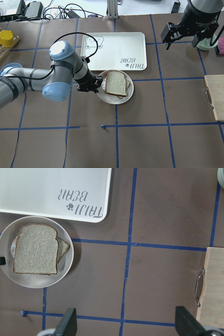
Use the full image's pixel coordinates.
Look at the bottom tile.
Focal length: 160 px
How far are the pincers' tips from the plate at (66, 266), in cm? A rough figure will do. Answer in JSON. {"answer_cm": 35}
